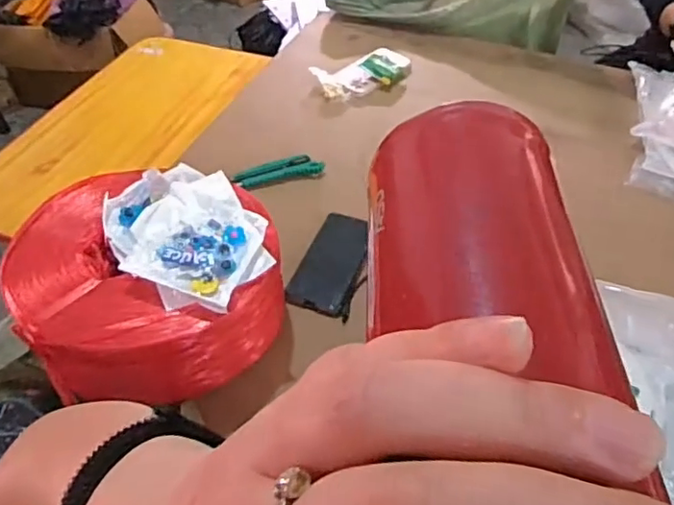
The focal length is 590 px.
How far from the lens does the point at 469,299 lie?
14.9 cm

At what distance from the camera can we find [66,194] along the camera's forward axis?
704mm

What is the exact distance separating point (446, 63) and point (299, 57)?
0.982 ft

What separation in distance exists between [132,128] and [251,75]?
0.26 metres

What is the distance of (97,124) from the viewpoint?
106.4cm

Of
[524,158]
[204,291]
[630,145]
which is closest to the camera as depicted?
[524,158]

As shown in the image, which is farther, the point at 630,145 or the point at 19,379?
the point at 630,145

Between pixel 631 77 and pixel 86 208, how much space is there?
3.329 ft

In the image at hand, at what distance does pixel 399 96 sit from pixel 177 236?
0.61 meters

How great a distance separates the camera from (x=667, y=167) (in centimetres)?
94.7

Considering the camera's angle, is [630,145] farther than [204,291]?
Yes

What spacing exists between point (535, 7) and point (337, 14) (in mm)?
432

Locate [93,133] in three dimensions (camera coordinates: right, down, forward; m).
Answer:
(-0.431, -0.211, 1.042)

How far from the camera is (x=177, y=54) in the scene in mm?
1216

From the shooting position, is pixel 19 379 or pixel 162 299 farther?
pixel 19 379

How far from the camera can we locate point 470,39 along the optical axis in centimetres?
128.6

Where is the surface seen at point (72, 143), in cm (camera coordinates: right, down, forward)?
(-45.7, -18.9, 101.6)

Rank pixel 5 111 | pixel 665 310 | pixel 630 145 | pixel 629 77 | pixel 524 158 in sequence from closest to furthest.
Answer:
1. pixel 524 158
2. pixel 665 310
3. pixel 630 145
4. pixel 629 77
5. pixel 5 111

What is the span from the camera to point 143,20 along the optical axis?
6.900 feet

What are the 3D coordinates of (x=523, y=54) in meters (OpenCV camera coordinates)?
(0.389, -0.414, 1.226)

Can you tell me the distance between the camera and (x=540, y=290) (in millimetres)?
151

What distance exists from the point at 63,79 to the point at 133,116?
1.22 meters

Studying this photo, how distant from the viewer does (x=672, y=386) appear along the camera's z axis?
0.63 m
